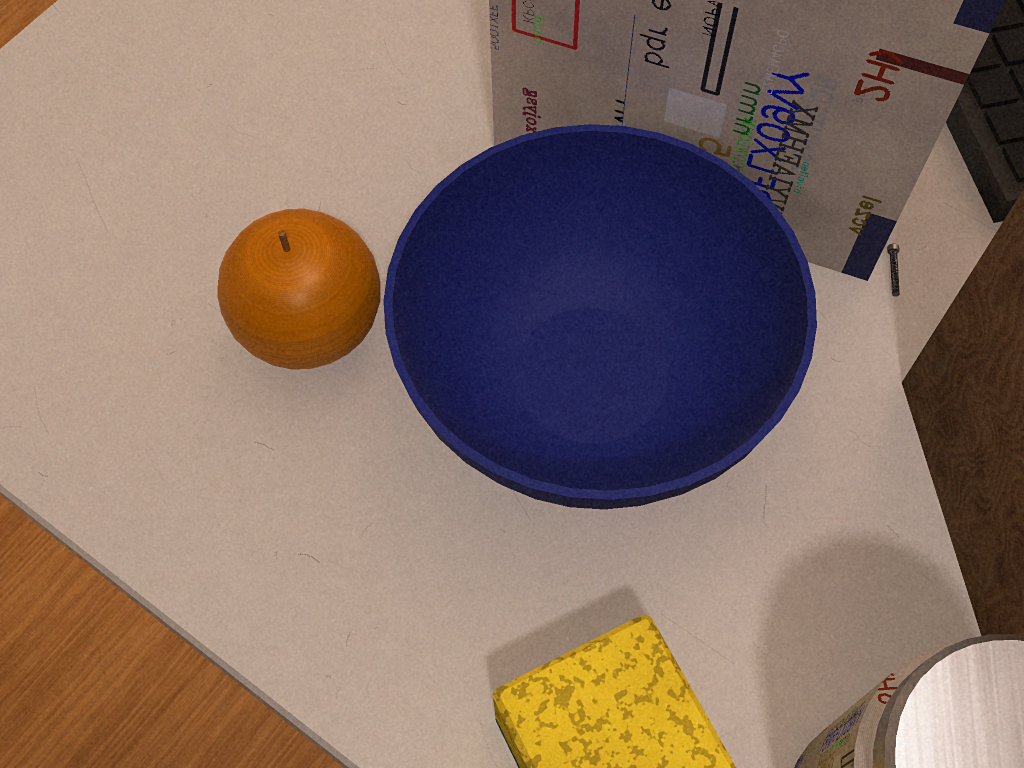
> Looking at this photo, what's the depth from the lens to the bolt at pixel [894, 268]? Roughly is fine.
That's 0.48 metres.
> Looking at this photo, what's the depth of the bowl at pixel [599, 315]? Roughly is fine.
That's 0.47 metres.
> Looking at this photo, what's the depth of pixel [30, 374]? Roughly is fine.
That's 0.46 metres.
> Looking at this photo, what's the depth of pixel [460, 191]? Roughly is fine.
That's 0.44 metres.
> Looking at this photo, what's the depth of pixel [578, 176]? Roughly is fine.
That's 0.45 metres.
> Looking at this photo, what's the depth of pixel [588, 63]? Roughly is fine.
That's 0.43 metres.
